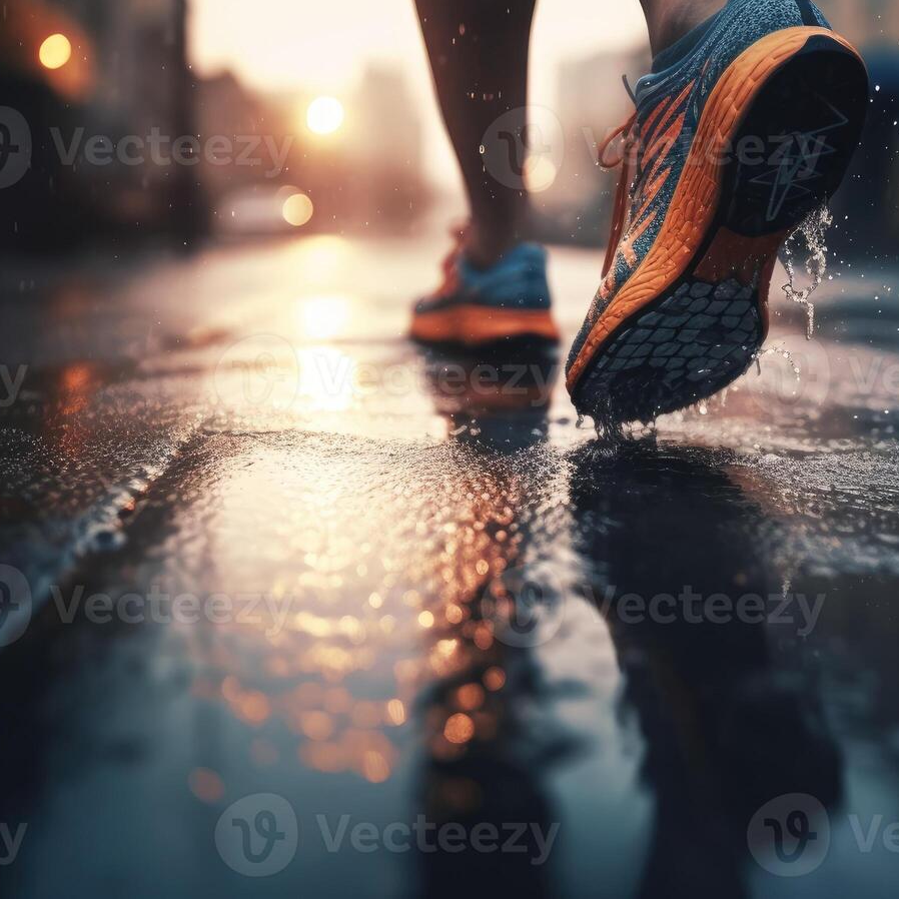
In camera coordinates, the orange midsole @ (697,183) has a depth of 85.8 centimetres.
